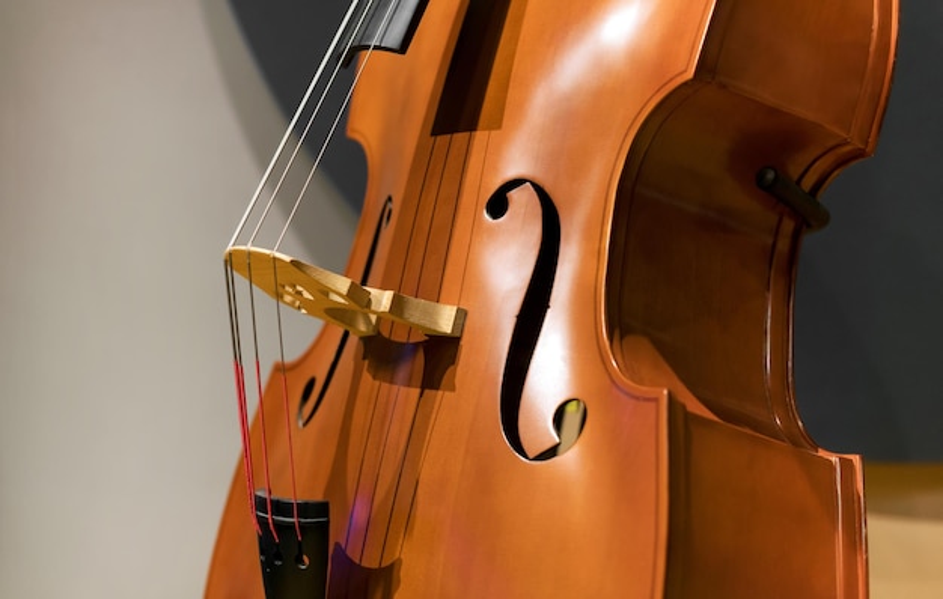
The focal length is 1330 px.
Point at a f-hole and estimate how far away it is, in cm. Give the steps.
Position in the image: (534, 327)
Endpoints: (524, 179), (540, 459)
Apparent size = sqrt((540 - 524)**2 + (459 - 179)**2) = 280 px
Actual size ~ 19.0 cm
Depth = focal length * actual size / apparent size = 1330 * 19.0 / 280 = 90.2 cm
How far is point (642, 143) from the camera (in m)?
0.92
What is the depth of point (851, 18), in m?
0.97
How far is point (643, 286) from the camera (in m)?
0.92
